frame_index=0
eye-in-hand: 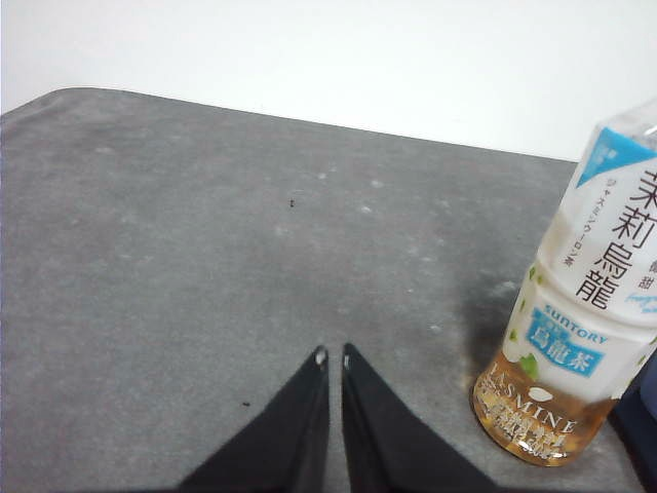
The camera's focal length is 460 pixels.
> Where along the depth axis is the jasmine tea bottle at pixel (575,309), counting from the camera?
208 millimeters
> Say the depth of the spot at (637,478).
257 millimeters
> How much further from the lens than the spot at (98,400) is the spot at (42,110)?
330 millimeters
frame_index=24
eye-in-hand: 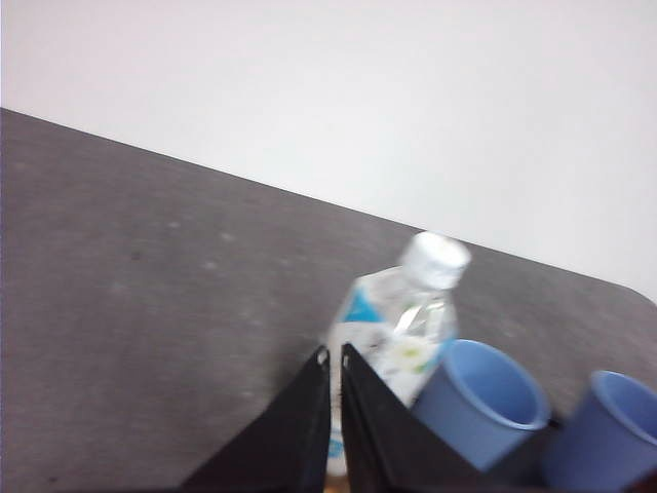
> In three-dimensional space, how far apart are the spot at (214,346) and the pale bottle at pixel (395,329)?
232 millimeters
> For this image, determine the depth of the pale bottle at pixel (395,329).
249 millimeters
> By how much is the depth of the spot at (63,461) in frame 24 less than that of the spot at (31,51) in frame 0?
342 millimeters
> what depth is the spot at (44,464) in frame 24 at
289 millimeters
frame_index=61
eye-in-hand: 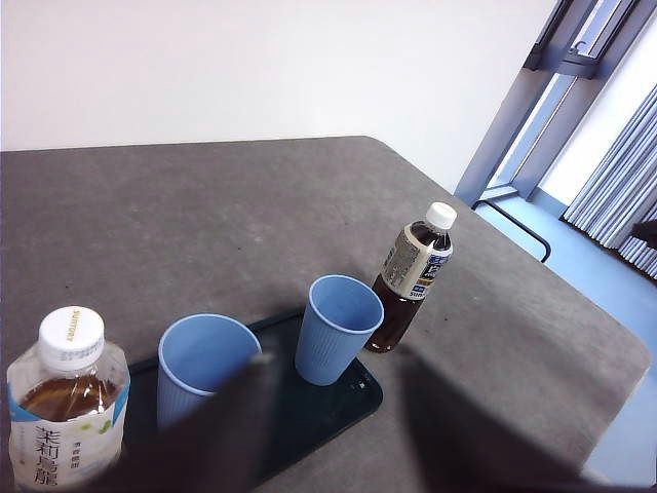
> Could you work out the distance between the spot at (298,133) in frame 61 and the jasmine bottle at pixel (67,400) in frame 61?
893 millimeters
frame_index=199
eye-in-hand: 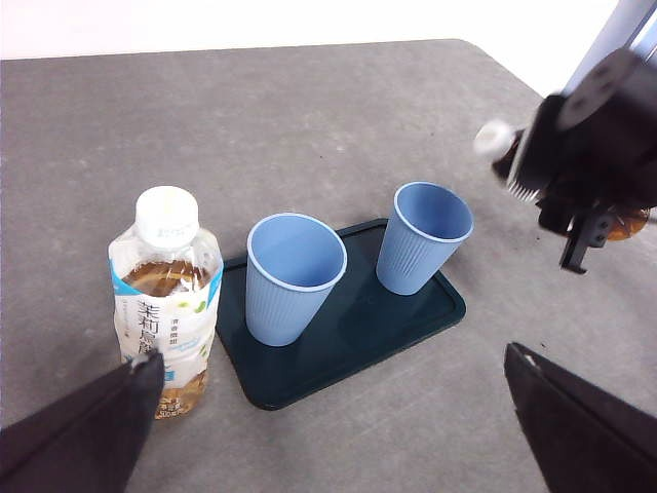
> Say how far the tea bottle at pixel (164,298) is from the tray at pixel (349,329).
255 millimeters
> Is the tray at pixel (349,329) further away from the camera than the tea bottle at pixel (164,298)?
Yes
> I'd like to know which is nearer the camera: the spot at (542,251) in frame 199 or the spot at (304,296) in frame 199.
The spot at (304,296) in frame 199
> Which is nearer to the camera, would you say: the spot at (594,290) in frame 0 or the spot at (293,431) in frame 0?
The spot at (293,431) in frame 0
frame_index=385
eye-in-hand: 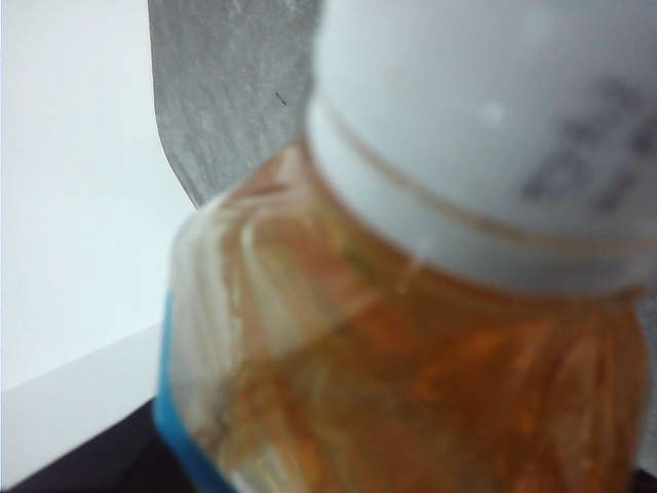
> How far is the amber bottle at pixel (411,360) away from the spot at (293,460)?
74 millimeters
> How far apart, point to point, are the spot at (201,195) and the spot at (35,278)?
324 millimeters
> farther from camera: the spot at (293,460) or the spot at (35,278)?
The spot at (35,278)
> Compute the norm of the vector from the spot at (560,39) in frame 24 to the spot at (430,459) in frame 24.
832 millimeters
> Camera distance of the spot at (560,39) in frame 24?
740 millimeters
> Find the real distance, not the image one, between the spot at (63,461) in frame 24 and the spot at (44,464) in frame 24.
10 millimeters
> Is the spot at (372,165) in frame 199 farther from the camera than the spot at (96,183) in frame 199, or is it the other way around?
The spot at (372,165) in frame 199
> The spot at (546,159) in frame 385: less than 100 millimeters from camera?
No
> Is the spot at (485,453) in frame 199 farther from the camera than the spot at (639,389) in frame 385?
Yes
